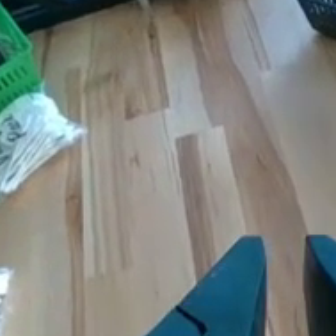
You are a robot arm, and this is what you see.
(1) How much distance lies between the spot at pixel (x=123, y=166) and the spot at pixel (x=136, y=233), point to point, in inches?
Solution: That's roughly 2.9 inches.
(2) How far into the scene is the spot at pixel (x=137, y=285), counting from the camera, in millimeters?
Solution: I'd say 440 millimeters.
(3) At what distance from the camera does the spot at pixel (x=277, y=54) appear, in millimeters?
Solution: It's roughly 535 millimeters from the lens.
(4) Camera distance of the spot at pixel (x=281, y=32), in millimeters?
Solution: The spot at pixel (x=281, y=32) sits about 550 millimeters away.
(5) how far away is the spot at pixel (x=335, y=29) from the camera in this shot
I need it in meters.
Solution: The spot at pixel (x=335, y=29) sits about 0.499 meters away.
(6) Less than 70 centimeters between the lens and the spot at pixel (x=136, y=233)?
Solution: yes
